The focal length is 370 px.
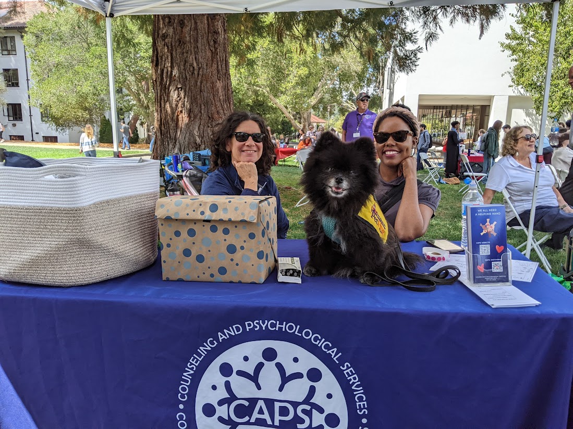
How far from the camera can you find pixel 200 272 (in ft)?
5.07

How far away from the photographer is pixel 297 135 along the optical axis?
39219 millimetres

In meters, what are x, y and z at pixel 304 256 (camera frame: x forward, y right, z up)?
(1.94, 0.10, -0.22)

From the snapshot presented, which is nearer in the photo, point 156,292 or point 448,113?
point 156,292

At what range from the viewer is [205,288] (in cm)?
149

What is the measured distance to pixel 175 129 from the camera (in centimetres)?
554

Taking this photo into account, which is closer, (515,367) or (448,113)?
(515,367)

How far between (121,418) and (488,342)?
1.44m

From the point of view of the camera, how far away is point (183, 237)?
1487 millimetres

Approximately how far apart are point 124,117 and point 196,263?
3868 centimetres

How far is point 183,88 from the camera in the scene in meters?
5.32

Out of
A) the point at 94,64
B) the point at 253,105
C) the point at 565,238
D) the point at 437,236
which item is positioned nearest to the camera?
the point at 565,238

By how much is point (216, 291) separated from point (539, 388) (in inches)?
48.4

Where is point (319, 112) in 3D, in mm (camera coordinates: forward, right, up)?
(44375, 3968, 12313)

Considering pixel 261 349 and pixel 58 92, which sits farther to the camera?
pixel 58 92

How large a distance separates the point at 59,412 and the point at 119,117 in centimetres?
3745

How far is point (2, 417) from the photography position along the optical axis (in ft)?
4.88

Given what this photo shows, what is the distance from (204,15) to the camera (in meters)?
5.06

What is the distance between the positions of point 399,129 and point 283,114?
36704 mm

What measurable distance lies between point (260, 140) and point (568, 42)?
1996 cm

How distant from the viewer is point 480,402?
1320mm

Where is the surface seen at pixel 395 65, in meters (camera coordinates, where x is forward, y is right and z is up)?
(6.72, 1.99, 2.72)

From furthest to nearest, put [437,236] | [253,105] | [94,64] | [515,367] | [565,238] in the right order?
[253,105]
[94,64]
[437,236]
[565,238]
[515,367]
